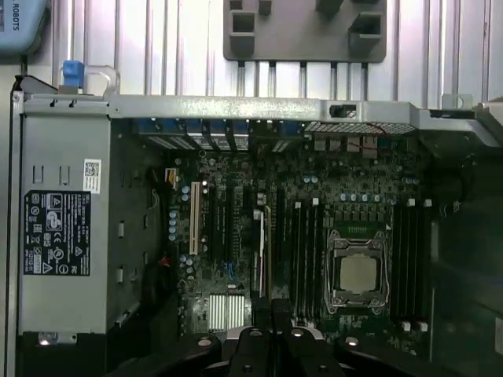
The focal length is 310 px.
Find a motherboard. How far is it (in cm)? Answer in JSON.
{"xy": [317, 223], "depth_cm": 37.8}
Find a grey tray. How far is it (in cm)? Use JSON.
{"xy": [297, 31], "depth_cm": 39.2}
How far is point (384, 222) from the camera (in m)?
0.38
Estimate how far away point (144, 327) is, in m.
0.26
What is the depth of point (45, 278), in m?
0.23
